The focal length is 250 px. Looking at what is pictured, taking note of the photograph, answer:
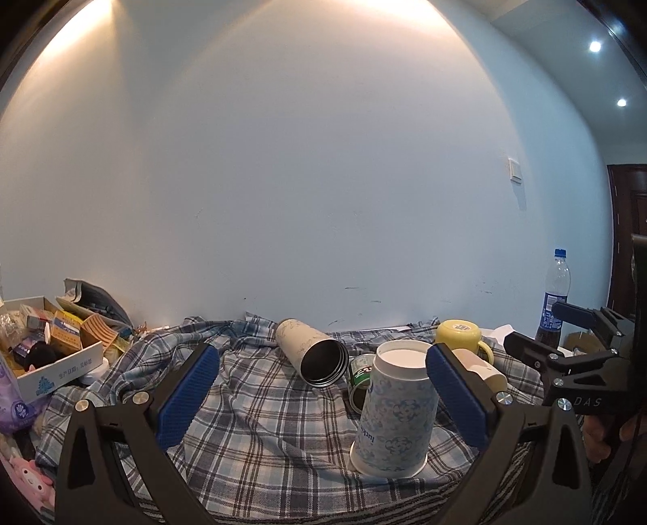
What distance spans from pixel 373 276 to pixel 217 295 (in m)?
0.379

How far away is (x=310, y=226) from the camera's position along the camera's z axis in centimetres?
56.2

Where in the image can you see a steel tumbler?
(311, 355)

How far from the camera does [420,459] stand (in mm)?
182

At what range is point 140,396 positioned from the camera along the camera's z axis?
2.43 inches

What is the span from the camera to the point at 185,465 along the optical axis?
17.1 cm

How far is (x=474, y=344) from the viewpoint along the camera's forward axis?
1.110ft

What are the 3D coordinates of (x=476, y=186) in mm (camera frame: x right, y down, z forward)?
(494, -278, 656)

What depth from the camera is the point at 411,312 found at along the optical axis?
2.146 ft

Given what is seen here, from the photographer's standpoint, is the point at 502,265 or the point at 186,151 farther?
the point at 502,265

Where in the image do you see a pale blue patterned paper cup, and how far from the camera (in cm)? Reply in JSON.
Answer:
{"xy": [394, 412], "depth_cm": 17.4}

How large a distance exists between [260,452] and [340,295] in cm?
42.6

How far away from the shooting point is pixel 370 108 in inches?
21.50

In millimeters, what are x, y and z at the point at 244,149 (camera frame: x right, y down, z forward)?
(-181, -283, 499)

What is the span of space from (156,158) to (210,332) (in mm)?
431

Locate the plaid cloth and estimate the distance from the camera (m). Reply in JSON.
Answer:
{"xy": [259, 424], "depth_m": 0.243}

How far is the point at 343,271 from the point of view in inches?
23.40

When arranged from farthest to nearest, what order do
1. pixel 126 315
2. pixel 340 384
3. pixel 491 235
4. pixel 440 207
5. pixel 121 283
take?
pixel 491 235 > pixel 440 207 > pixel 121 283 > pixel 126 315 > pixel 340 384

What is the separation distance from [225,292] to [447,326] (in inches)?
18.35

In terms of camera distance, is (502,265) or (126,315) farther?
(502,265)
